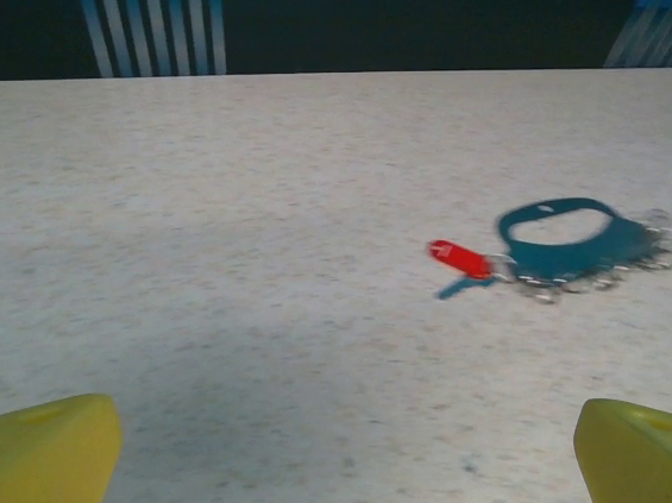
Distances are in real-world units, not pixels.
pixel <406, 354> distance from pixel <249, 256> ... 13 centimeters.
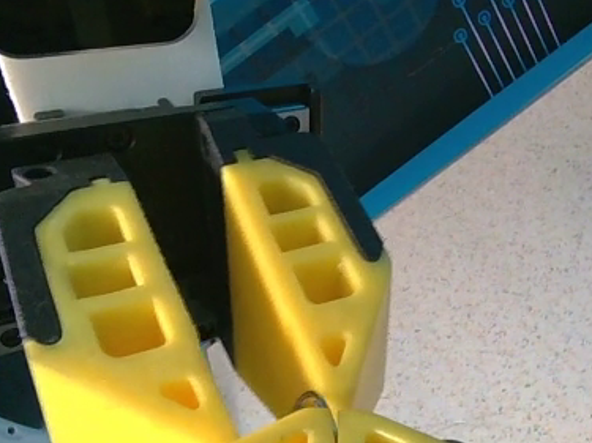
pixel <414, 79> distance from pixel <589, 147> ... 24 centimeters.
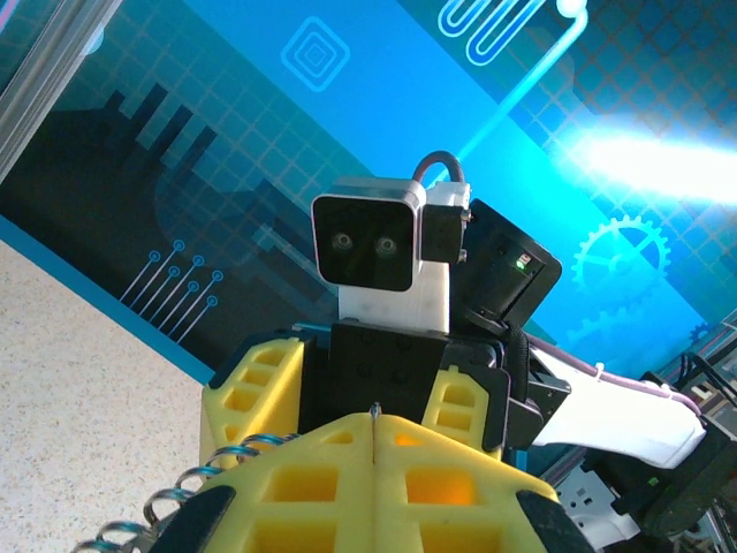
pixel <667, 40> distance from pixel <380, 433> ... 76 centimeters.
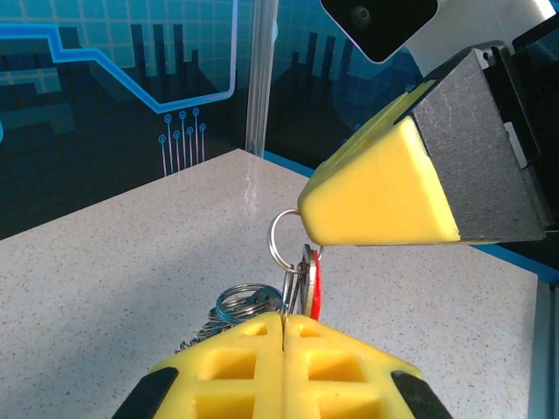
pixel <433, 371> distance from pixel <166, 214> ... 48 centimeters.
